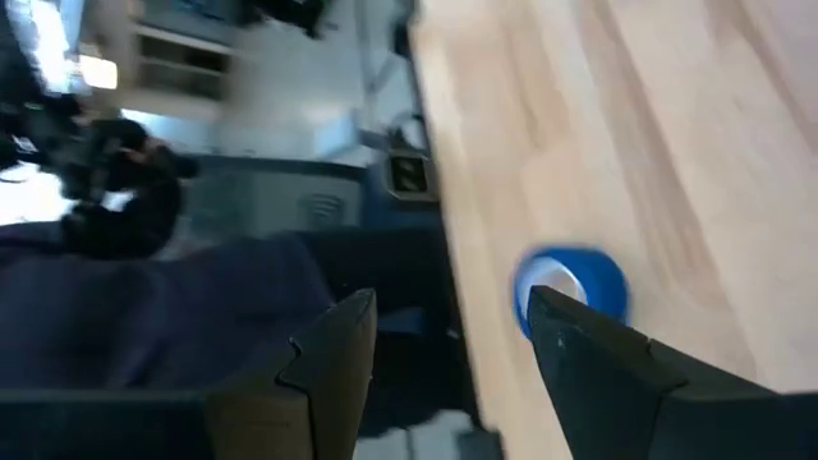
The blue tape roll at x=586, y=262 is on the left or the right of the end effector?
right
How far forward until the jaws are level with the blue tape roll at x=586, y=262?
3.9 in
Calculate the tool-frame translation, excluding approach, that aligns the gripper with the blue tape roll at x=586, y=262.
3.2 in right; 1.3 in down
